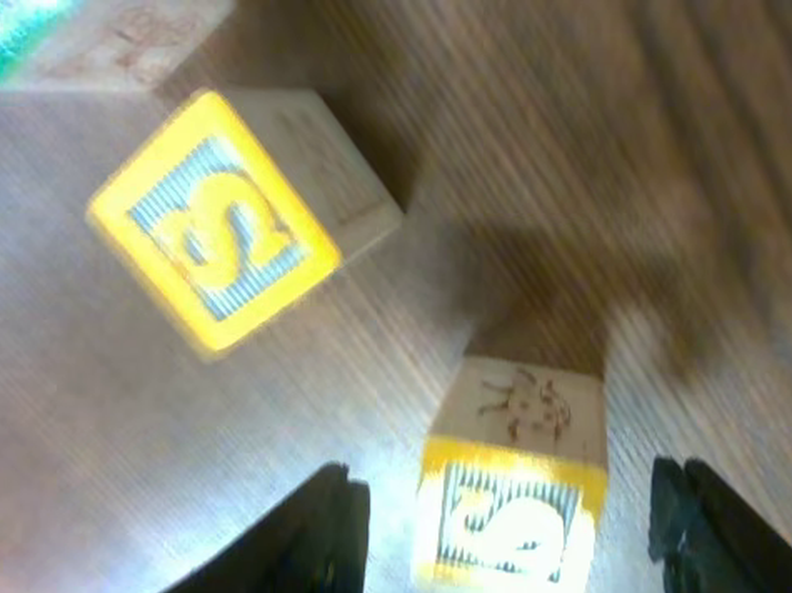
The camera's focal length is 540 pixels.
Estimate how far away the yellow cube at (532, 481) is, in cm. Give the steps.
True span: about 2.9 cm
Opposite edges: (424, 466), (604, 492)
Apparent span = sqrt((604 - 424)^2 + (492 - 466)^2) = 182 px
Depth = focal length * true span / apparent span = 540 * 2.9 / 182 = 8.6 cm
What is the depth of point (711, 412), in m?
0.111
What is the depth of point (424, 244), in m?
0.110
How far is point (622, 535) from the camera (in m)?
0.125
